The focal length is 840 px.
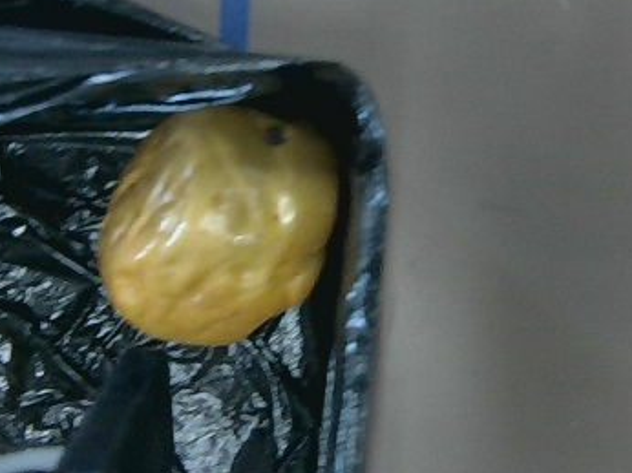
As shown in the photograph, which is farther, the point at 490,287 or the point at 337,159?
the point at 490,287

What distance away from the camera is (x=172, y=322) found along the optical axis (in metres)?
0.24

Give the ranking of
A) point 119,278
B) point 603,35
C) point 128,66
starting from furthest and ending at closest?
point 603,35, point 119,278, point 128,66

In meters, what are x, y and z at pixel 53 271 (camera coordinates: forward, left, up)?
(0.302, 0.091, -0.012)

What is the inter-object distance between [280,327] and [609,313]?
0.383 ft

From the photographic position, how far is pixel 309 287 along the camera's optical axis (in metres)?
0.25

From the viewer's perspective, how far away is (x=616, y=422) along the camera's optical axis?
0.30 metres

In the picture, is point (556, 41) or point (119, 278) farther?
point (556, 41)

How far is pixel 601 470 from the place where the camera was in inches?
11.83

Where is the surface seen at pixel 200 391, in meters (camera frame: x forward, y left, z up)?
(0.301, 0.040, -0.054)

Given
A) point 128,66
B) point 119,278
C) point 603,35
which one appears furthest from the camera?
point 603,35

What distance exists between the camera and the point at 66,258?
0.30 metres

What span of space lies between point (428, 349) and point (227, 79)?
133mm

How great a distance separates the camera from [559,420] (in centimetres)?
30.1

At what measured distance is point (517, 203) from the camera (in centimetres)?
29.8

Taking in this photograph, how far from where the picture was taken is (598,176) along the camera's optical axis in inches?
11.69

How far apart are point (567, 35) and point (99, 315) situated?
193 mm

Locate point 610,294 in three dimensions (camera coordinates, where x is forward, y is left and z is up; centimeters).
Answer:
(29.8, -10.5, -2.1)

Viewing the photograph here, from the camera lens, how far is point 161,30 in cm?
25.4

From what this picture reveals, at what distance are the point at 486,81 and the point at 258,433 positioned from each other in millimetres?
148

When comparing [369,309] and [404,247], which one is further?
[404,247]

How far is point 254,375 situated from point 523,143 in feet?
0.41
